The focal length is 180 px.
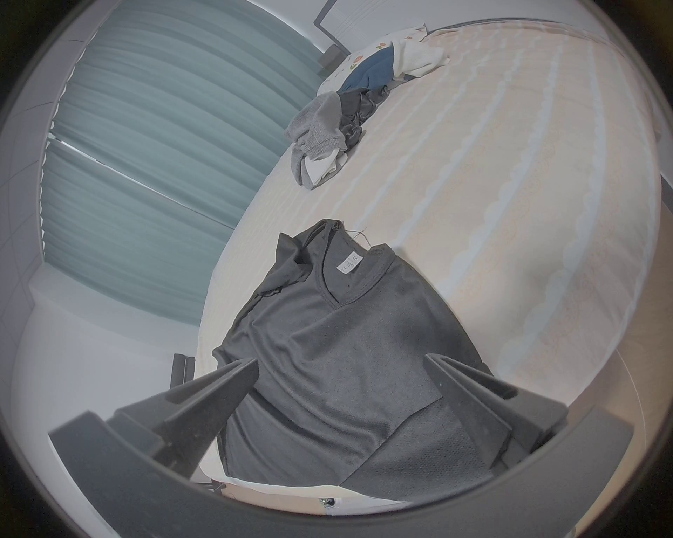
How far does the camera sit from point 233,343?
0.42 metres

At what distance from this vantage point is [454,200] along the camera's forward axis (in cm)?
16.2

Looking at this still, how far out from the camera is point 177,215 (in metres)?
1.28

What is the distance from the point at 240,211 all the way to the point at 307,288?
1576 millimetres

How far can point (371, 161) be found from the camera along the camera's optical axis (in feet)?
0.97

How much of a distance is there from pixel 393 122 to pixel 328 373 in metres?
0.45

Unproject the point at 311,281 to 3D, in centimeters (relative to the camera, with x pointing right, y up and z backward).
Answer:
(-3.8, -1.8, -28.1)

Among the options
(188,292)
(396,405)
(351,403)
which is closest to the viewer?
(396,405)

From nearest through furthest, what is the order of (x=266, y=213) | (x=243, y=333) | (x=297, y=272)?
(x=297, y=272) → (x=243, y=333) → (x=266, y=213)

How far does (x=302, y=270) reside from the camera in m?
0.29

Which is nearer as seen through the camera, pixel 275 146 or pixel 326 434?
pixel 326 434

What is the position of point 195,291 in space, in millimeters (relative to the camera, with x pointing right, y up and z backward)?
(-1651, -259, -1810)

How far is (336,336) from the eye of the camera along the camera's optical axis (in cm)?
20.4

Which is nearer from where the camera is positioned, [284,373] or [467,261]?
[467,261]

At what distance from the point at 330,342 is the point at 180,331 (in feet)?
9.15

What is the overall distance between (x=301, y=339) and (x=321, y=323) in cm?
4.5

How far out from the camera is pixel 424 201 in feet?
0.62

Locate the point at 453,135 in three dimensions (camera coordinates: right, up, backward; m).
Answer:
(0.159, 0.181, -0.183)

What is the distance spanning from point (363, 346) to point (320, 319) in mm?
79

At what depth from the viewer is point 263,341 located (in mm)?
319

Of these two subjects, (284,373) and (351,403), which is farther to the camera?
(284,373)

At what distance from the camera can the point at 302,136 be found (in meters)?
0.36

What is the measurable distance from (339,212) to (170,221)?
1.83 metres
